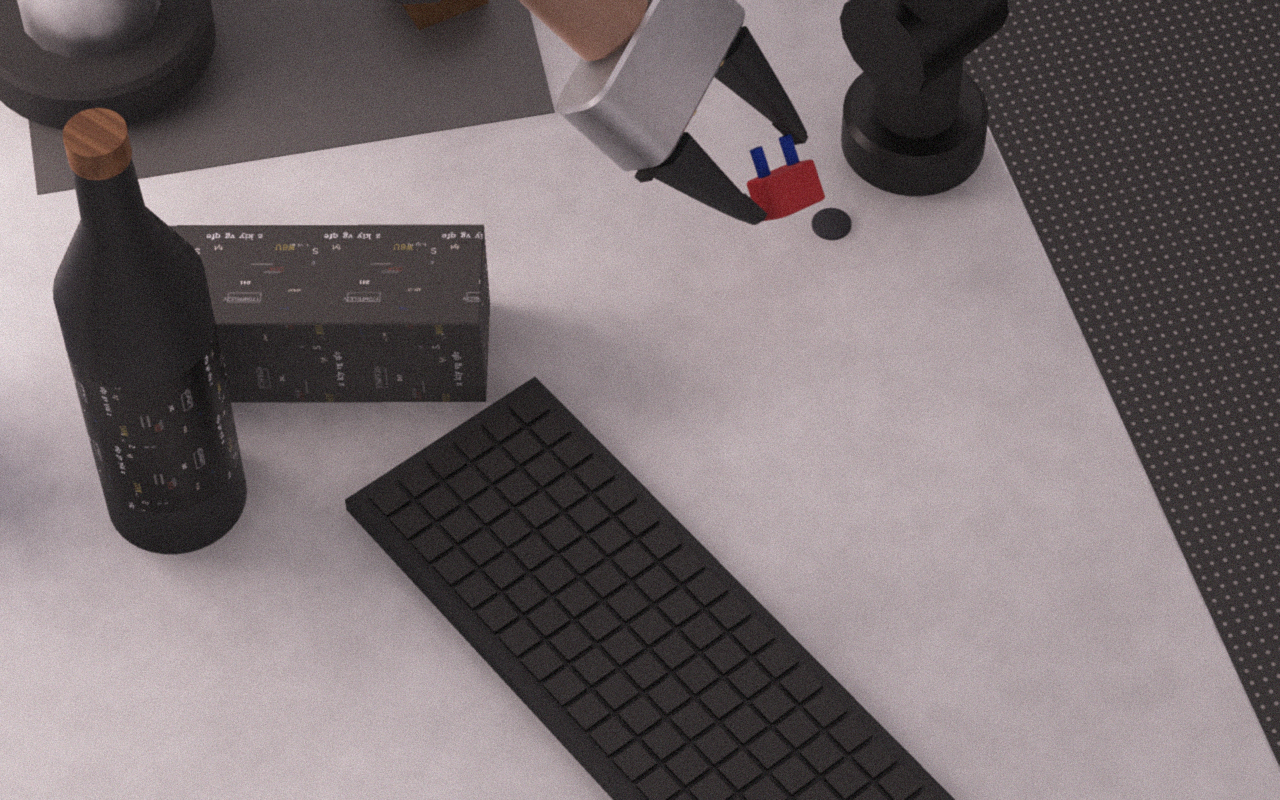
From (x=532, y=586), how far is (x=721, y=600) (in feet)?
0.327

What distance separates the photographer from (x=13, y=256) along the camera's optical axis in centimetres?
183.2

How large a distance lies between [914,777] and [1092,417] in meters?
0.259

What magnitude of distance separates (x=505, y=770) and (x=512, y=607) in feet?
0.298

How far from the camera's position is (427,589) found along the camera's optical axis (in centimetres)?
168.1

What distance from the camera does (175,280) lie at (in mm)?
1559

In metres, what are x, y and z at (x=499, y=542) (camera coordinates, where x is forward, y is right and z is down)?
(1.696, -0.075, 0.076)

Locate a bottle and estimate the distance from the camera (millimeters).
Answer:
(145, 355), 1569 millimeters

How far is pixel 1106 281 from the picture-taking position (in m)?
2.940

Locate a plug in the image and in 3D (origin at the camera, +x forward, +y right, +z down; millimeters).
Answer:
(784, 182), at (1737, 79, -119)

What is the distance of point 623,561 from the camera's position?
168.4 centimetres

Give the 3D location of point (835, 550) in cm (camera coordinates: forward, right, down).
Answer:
(170.7, 10.5, 8.1)

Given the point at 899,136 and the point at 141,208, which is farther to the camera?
the point at 899,136

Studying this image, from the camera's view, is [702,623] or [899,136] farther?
[899,136]

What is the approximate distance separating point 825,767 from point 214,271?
0.431 m

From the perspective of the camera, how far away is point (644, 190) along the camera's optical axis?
1857 mm

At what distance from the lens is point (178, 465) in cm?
164.7

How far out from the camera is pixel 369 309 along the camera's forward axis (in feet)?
5.627
